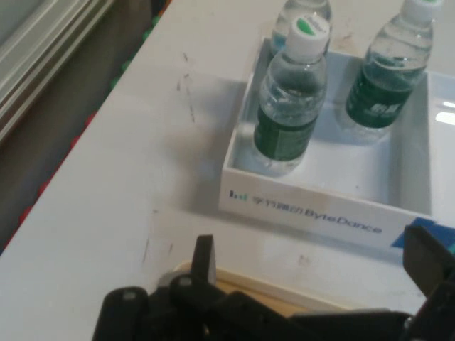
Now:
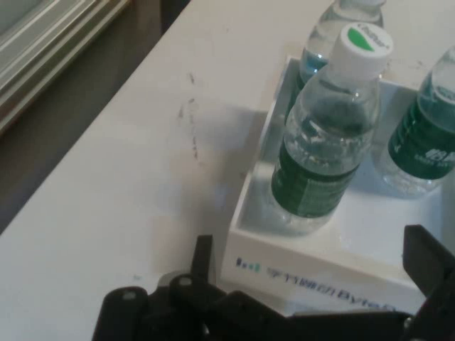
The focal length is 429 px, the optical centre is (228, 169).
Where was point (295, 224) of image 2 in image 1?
[274, 167]
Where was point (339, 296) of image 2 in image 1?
[306, 214]
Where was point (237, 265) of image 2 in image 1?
[230, 196]
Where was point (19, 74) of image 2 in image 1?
[39, 61]
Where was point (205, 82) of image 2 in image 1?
[197, 59]
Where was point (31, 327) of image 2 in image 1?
[82, 250]
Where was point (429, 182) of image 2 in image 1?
[379, 130]
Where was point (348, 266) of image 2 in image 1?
[309, 189]
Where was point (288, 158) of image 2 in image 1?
[264, 115]
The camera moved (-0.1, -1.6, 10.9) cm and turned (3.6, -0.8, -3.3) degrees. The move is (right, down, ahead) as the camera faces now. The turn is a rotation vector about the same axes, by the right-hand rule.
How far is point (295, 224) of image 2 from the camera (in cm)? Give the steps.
Match in image 1: (274, 167)
Lens distortion: small
Without the rotation = (274, 167) rotated by (-3.6, 0.8, 3.3) degrees = (279, 197)
Parallax in y = 197 - 224 = -27 px
Pixels from centre = 197 - 169 = 28 px
Depth = (focal length * move down - pixels from centre * move ahead) / parallax = (429 * (-1.6) - 28 * 10.9) / (-27) = (-686.4 - 305.2) / (-27) = -991.6 / (-27) = 36.7 cm
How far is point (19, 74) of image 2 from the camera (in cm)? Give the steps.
Match in image 1: (39, 61)
Lens distortion: small
Without the rotation = (39, 61) rotated by (-3.6, 0.8, 3.3) degrees = (54, 80)
Parallax in x = 54 - 19 = 35 px
Pixels from centre = 54 - 228 = -174 px
Depth = (focal length * move right - pixels from centre * move ahead) / parallax = (429 * (-0.1) - (-174) * 10.9) / 35 = (-42.9 - (-1896.6)) / 35 = 1853.7 / 35 = 53.0 cm
